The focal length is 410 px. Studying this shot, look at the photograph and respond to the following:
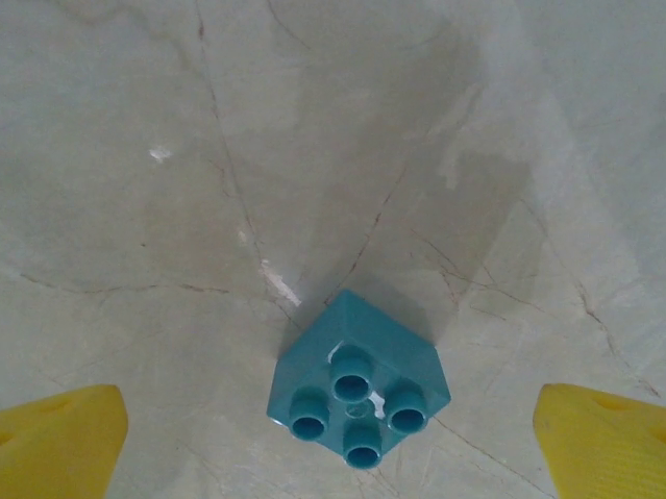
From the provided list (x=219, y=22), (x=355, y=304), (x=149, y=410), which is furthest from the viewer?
(x=149, y=410)

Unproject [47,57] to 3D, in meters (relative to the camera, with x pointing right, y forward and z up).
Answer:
(-0.058, 0.081, 0.039)

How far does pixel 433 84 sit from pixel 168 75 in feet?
0.175

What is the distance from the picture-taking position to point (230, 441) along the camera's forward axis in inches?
5.13

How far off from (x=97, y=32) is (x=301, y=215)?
0.054 m

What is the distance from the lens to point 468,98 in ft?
0.271

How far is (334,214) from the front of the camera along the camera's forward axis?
94 mm

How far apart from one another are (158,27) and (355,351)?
7.6cm

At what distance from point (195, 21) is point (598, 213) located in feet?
0.311

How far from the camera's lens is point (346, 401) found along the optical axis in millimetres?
88

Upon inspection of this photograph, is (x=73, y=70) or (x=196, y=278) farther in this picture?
(x=196, y=278)

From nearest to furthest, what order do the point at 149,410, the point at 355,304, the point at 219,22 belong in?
the point at 219,22
the point at 355,304
the point at 149,410

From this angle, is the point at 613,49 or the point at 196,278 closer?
the point at 613,49

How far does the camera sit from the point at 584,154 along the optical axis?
0.087 m

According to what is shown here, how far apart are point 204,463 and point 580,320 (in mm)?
123

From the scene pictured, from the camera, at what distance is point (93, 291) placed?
0.106 m

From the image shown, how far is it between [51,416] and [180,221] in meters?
0.046

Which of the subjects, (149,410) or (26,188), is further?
(149,410)

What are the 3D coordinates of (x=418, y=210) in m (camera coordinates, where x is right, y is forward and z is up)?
(0.019, 0.094, 0.009)

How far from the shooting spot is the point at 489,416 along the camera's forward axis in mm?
122

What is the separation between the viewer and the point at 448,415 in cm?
12.2

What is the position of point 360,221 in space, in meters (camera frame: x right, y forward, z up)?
(0.006, 0.095, 0.007)

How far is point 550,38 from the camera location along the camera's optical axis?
0.077 m
